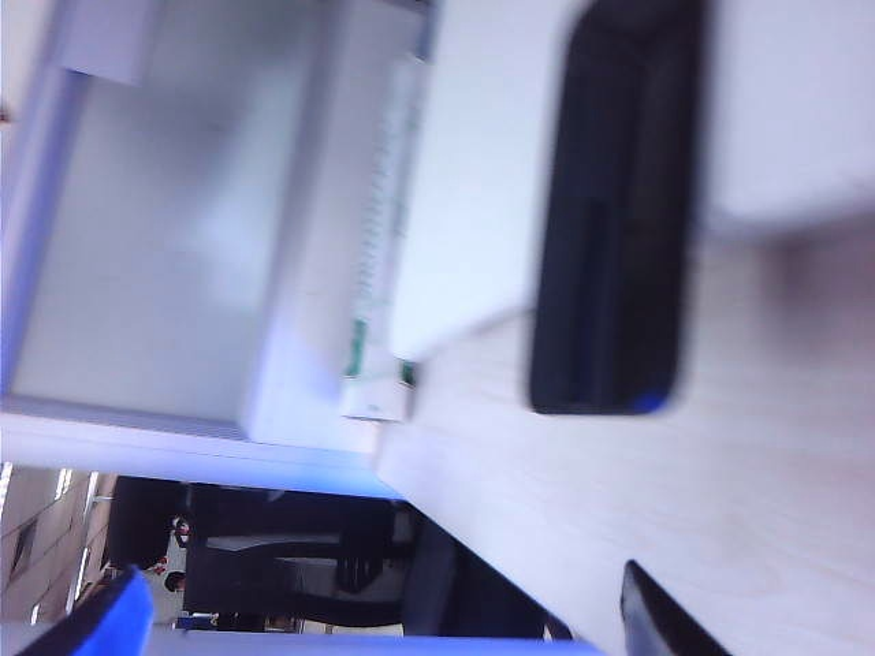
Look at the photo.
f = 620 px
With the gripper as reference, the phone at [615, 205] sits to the right.
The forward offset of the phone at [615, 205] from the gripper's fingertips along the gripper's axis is 125 mm.
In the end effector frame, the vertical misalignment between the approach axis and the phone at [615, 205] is 12 mm up.
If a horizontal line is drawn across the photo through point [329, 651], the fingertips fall above it.
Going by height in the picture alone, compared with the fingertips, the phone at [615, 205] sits higher.
